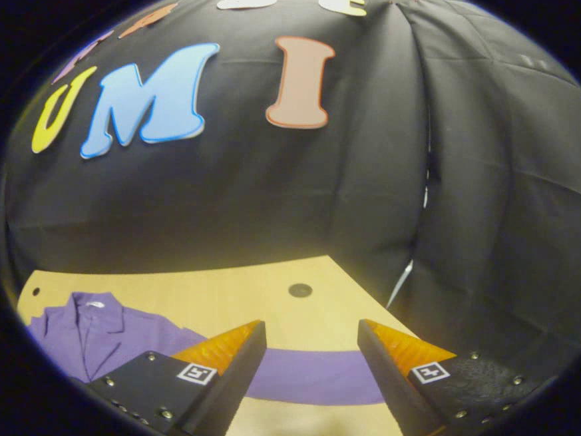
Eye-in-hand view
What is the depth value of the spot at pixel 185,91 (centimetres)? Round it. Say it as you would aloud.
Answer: thirty-six centimetres
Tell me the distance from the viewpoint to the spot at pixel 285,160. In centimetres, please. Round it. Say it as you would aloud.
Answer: forty-seven centimetres
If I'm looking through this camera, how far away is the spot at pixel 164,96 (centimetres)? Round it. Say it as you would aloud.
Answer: thirty-five centimetres
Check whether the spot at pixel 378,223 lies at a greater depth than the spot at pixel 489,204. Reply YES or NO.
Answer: YES
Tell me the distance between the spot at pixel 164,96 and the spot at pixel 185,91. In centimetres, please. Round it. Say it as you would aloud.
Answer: five centimetres
